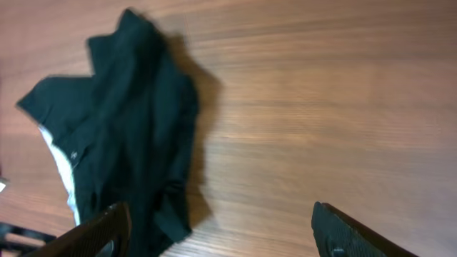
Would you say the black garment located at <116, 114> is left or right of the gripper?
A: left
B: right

A

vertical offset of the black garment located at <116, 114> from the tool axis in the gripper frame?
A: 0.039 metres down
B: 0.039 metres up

A

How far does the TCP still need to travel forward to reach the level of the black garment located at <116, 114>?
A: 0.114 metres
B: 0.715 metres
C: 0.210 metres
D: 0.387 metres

C

